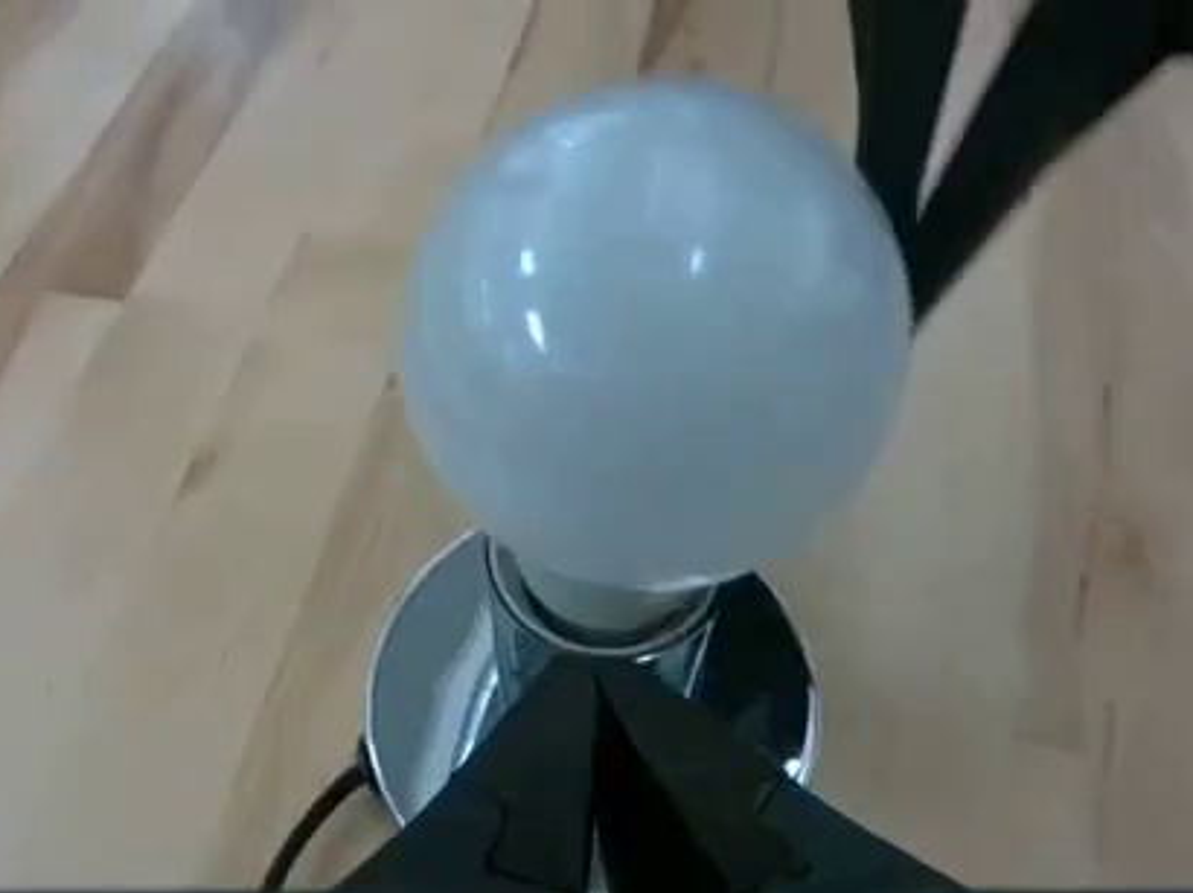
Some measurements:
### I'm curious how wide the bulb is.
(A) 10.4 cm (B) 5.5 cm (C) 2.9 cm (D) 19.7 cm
B

